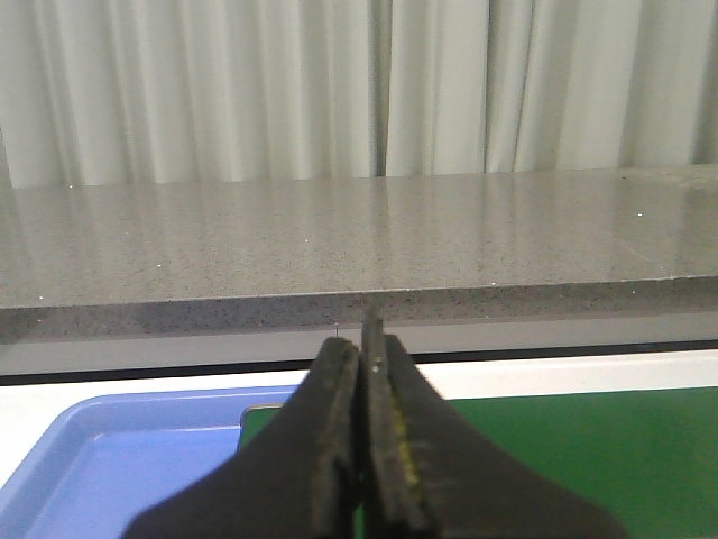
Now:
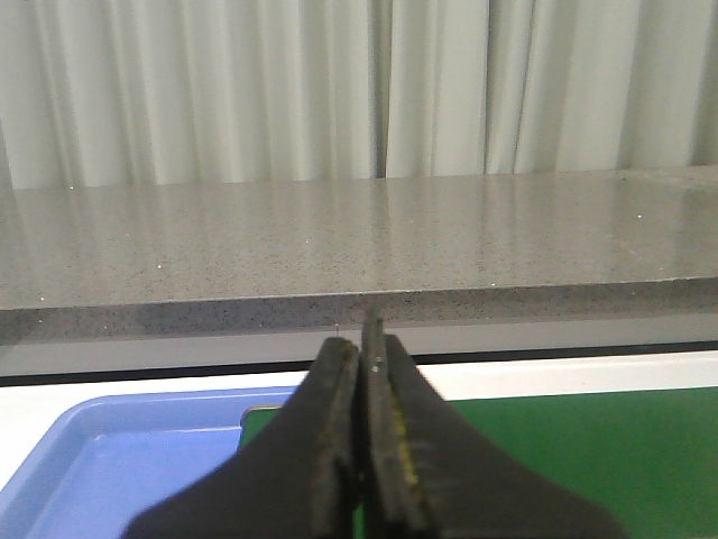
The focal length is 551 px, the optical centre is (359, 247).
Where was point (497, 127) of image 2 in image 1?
[497, 126]
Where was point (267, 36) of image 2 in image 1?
[267, 34]
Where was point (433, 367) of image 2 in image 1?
[433, 366]
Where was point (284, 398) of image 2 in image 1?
[284, 397]
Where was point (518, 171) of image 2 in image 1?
[518, 169]
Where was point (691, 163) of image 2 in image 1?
[692, 162]
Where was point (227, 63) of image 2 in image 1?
[226, 61]
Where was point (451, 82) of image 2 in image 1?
[451, 81]
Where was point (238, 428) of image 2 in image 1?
[237, 427]
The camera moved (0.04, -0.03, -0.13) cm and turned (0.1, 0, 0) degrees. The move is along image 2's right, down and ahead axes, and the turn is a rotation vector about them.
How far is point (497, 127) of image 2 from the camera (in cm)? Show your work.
Match in image 1: (497, 126)
Lens distortion: small
With the camera's turn undone = (497, 126) rotated by (-0.1, 0, 0) degrees = (497, 127)
Parallax in x = 497 - 497 = 0 px, too small to triangulate
Depth by eye ≈ 117.1 cm
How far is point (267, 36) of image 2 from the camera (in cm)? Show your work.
Match in image 1: (267, 34)
Lens distortion: small
With the camera's turn undone = (267, 34) rotated by (-0.1, 0, 0) degrees = (267, 35)
Parallax in y = 35 - 36 = -1 px, too small to triangulate
Depth by eye ≈ 109.3 cm
